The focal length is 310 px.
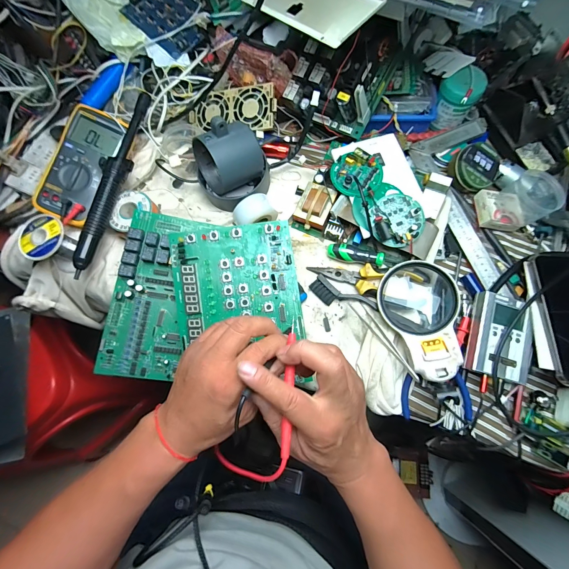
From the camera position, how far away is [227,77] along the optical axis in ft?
1.56

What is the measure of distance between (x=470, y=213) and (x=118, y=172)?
0.52m

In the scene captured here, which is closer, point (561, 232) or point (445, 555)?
point (445, 555)

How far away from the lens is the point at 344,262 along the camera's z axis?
0.44m

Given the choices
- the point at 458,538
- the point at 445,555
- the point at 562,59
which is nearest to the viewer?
the point at 445,555

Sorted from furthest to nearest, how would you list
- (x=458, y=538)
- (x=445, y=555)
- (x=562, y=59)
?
1. (x=458, y=538)
2. (x=562, y=59)
3. (x=445, y=555)

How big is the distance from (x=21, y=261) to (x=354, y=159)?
1.736 ft

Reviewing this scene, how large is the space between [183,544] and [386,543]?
202 millimetres

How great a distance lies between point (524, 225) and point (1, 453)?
0.96m

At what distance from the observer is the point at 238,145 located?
1.347 feet

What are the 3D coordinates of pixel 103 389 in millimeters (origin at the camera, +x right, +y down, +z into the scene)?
(-430, 251, 730)

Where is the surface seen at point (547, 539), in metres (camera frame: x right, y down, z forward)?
(0.483, 0.468, 0.562)

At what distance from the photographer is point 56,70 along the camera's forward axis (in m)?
0.50

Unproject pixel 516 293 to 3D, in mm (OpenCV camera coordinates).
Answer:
(322, 12, 425)

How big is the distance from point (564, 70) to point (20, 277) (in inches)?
34.45

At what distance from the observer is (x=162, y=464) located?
0.27 m

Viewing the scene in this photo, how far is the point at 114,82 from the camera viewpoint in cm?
51.1

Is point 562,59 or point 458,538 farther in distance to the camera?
point 458,538

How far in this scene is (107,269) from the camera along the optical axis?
1.512 ft

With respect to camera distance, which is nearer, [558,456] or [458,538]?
[558,456]

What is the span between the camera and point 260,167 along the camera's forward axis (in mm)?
445

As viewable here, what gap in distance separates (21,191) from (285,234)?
45.0cm

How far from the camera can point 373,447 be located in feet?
0.98
